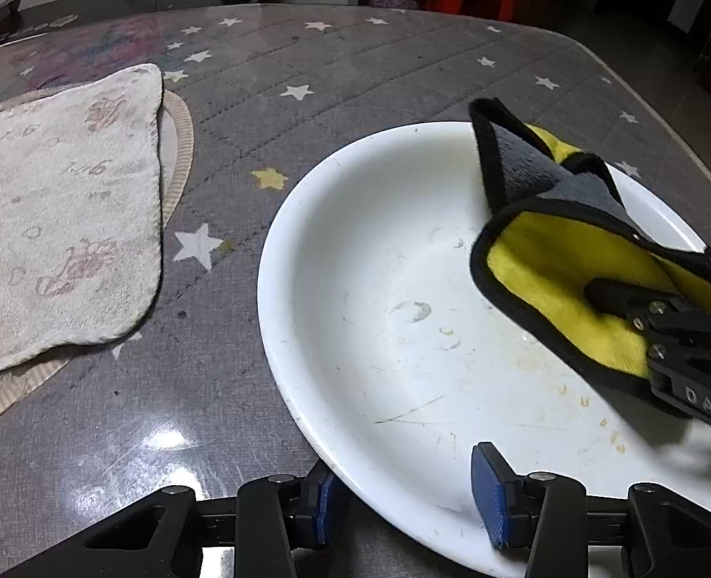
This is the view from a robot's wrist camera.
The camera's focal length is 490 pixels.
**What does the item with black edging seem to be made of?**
It seems to be made of soft, fuzzy fabric, like microfiber.

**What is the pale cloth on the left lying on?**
The pale cloth is lying on a rounded mat with a beige rim, on the table.

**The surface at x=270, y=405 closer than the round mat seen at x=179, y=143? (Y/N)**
Y

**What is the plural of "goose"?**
Geese

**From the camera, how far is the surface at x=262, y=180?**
approx. 10.2 in

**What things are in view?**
White basin, yellow and gray cloth, pale patterned cloth, rounded mat, star-patterned table covering, black grippers

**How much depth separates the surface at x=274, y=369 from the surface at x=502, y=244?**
approx. 3.2 in

